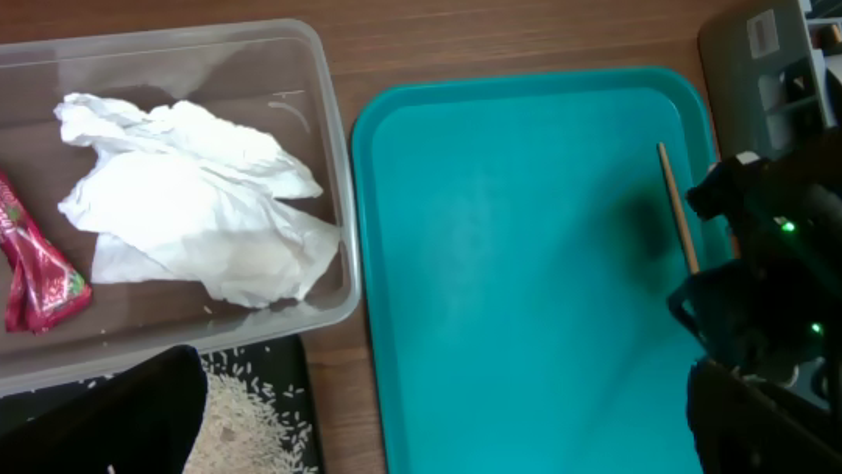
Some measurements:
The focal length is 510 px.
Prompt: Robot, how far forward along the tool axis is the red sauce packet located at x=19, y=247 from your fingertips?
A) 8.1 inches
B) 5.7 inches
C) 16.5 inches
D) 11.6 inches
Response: A)

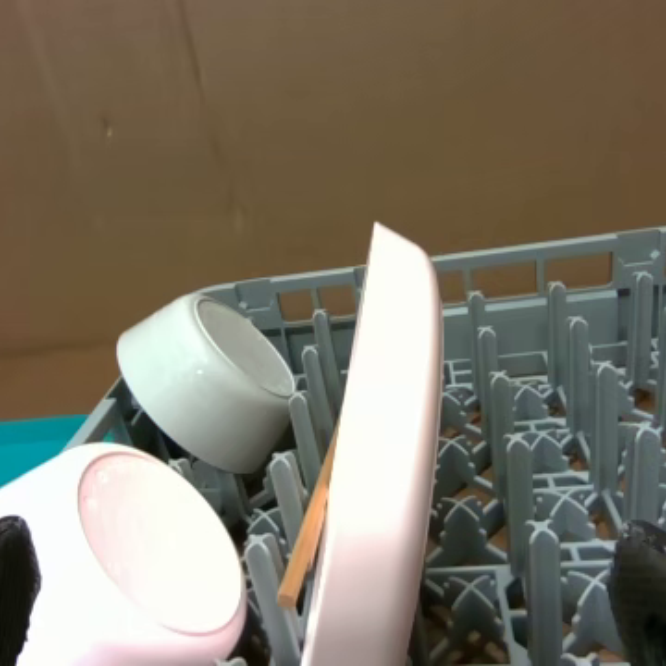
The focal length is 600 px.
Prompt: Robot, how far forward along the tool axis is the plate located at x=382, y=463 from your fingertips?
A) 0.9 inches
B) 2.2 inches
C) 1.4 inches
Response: C)

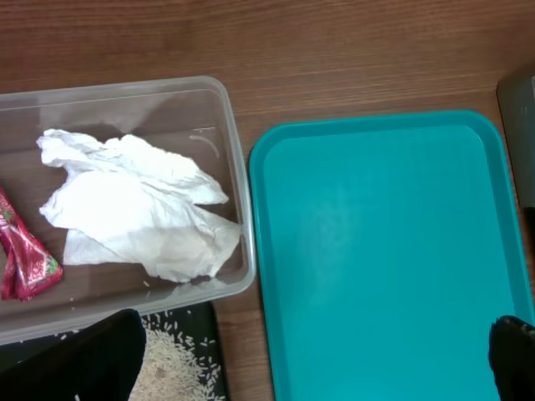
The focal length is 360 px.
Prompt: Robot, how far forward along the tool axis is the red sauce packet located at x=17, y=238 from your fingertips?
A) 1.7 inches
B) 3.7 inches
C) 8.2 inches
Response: C)

